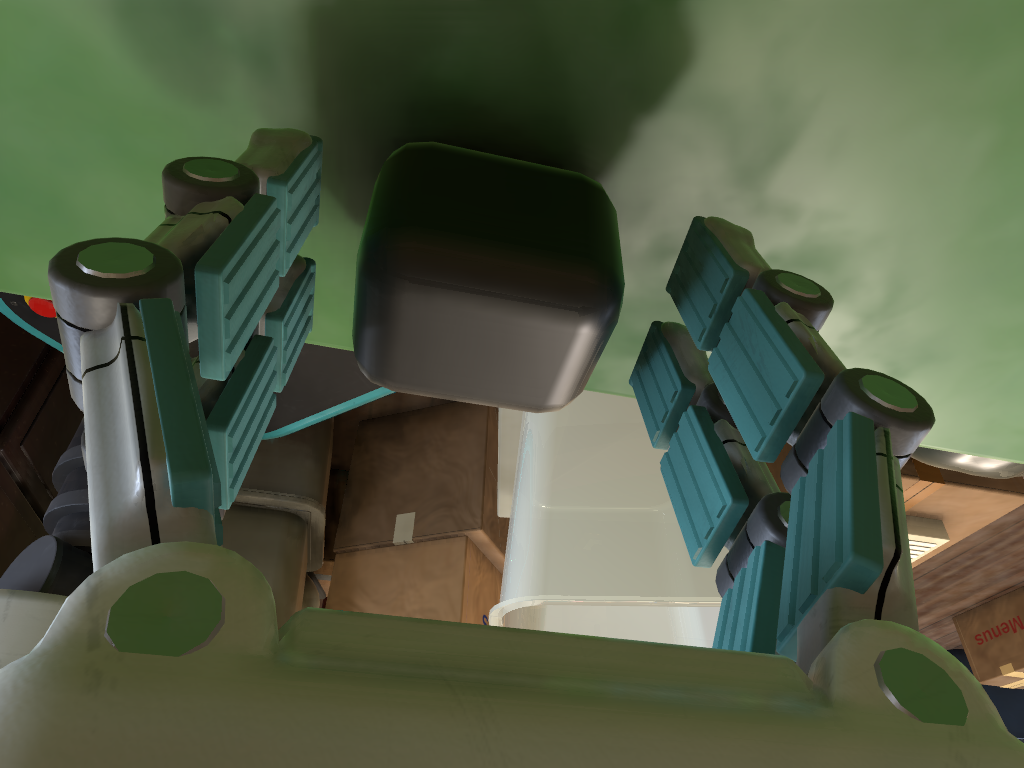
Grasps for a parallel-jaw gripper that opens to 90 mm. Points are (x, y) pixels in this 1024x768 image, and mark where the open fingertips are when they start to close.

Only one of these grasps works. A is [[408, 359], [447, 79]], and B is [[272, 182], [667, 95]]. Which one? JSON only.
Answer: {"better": "A", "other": "slips"}

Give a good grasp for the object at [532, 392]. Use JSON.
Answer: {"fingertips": [[321, 278], [667, 238]]}

